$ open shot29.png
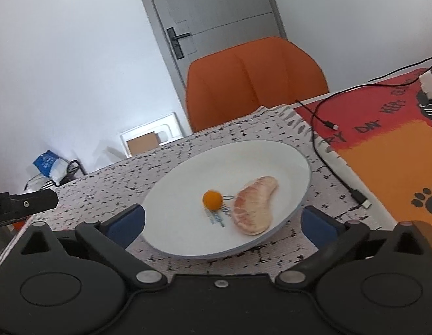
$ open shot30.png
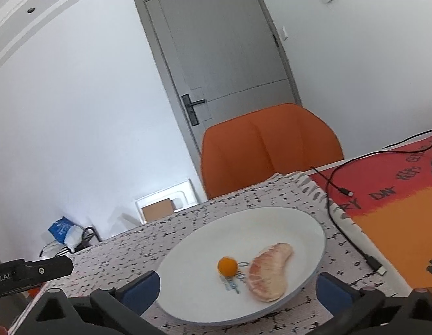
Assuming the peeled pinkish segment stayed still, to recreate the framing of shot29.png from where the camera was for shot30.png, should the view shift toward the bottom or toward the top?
toward the bottom
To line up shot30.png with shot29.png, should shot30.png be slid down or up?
up
